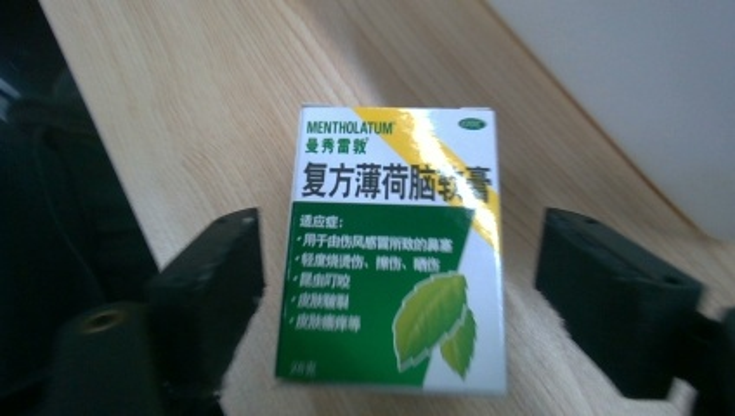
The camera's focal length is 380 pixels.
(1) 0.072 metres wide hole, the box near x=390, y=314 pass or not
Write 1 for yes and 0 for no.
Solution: 1
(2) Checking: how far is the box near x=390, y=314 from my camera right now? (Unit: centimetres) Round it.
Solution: 8 centimetres
